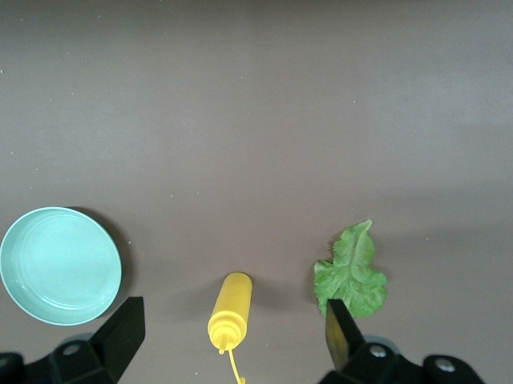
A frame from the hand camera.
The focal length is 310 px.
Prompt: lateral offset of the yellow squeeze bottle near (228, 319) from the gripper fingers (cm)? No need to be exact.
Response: 2 centimetres to the left, approximately.

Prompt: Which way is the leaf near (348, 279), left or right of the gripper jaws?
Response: Looks like right.

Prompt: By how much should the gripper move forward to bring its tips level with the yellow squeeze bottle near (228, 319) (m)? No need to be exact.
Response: Roughly 0.19 metres ahead of the tips.

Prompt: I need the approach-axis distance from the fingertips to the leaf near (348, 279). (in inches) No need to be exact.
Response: The leaf near (348, 279): 12 inches.

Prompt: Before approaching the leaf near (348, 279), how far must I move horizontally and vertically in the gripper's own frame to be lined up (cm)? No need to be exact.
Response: It's 15 centimetres to the right and 11 centimetres down.

